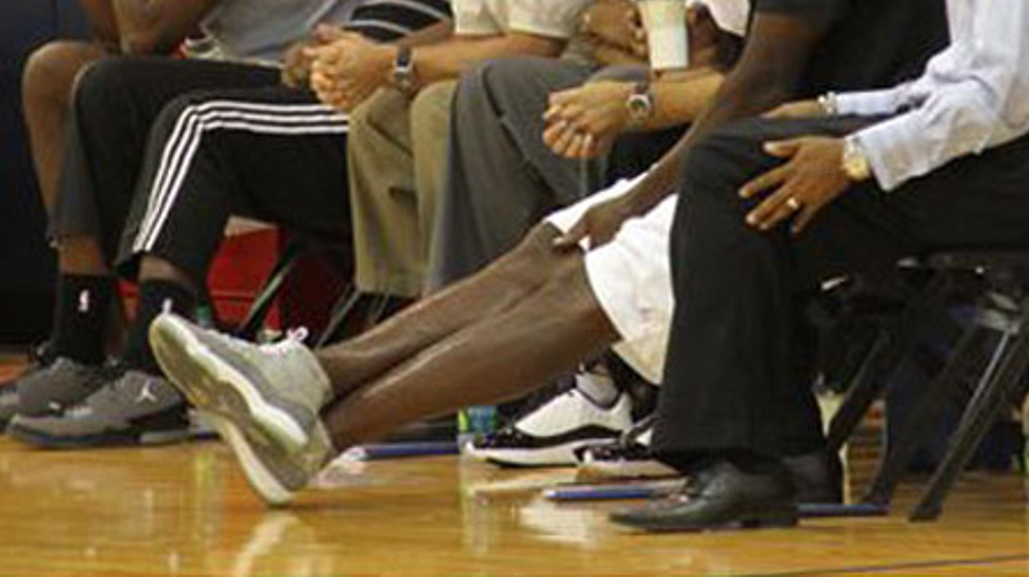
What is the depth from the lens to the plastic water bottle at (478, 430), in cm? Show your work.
Edges: (472, 406), (472, 452)
Real size across the line of sight ~ 9.2 cm
Size in pixels = 452 - 406 = 46 px
Focal length ~ 7400 px
Depth = focal length * real size / size in pixels = 7400 * 9.2 / 46 = 1480.0 cm
